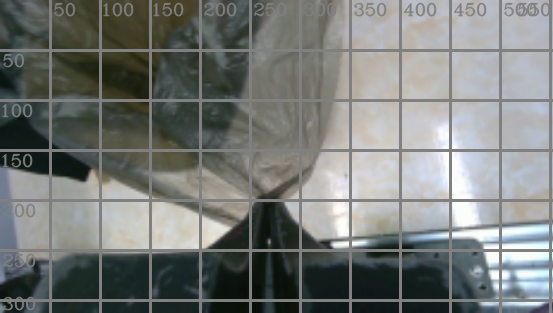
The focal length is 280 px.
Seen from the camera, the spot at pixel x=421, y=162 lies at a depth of 35 cm.
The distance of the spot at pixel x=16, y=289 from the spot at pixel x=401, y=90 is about 68 cm.
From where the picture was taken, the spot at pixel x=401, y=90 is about 36 cm away.
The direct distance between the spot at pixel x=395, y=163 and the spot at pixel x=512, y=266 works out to 17 cm.
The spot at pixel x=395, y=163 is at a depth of 37 cm.
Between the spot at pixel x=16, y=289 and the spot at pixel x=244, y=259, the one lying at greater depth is the spot at pixel x=16, y=289.
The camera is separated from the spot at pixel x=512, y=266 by 32 cm.
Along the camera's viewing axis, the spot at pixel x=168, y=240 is 51 cm out.
